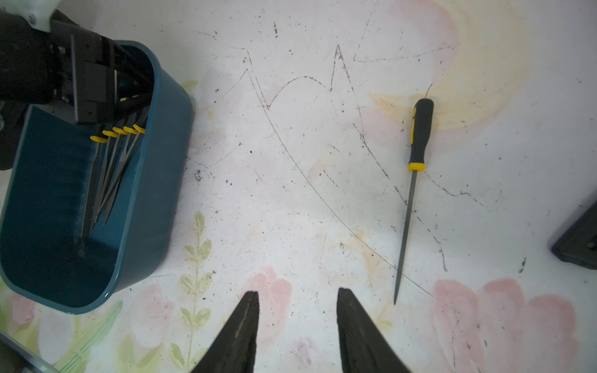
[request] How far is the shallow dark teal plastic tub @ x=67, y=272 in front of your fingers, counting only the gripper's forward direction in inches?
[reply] About 4 inches.
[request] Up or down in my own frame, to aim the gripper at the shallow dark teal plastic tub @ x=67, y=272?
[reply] Down.
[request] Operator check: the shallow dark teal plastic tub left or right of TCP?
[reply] Left.
